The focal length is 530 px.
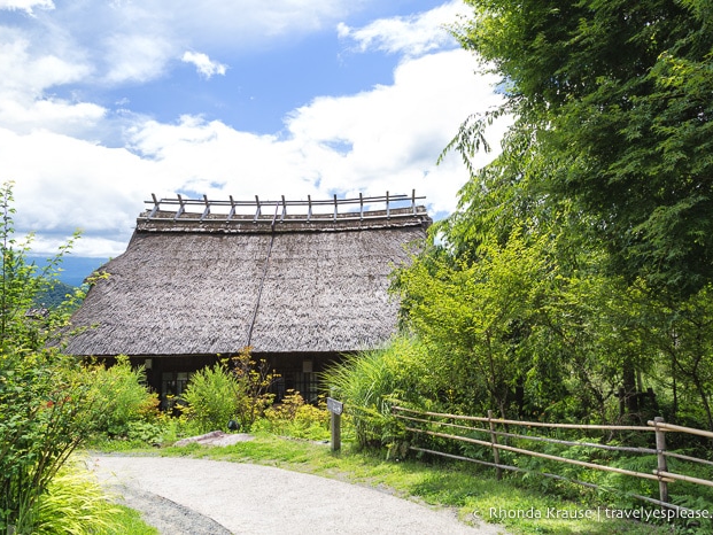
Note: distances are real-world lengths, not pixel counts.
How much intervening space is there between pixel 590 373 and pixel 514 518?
2.74 meters

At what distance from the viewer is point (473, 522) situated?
207 inches

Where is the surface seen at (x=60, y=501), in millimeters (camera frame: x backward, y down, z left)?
(-4692, 2064, 2618)

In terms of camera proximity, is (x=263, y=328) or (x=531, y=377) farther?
(x=263, y=328)

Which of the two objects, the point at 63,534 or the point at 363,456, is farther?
the point at 363,456

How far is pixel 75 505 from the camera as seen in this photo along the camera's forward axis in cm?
489

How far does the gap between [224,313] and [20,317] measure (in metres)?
9.96

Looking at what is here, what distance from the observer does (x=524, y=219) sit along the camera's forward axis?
8618mm

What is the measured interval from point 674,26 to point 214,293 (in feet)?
44.5

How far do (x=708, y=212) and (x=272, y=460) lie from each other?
719 cm

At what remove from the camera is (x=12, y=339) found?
4.94m

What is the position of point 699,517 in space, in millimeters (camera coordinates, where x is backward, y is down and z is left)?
(-4561, 2122, -2916)

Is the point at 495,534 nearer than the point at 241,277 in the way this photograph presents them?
Yes

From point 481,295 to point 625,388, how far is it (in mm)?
2301

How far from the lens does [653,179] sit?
14.7ft

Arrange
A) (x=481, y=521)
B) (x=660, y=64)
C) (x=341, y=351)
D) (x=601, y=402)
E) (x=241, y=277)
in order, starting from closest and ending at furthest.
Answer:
(x=660, y=64) < (x=481, y=521) < (x=601, y=402) < (x=341, y=351) < (x=241, y=277)

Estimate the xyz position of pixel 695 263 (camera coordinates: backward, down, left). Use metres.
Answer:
(-4.50, -0.03, -2.84)

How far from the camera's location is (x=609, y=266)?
5201mm

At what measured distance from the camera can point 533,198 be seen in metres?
7.91

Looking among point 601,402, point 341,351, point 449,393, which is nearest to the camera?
point 601,402

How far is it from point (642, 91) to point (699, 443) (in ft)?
15.4

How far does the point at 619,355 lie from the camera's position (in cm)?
628

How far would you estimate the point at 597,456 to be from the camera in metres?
6.33
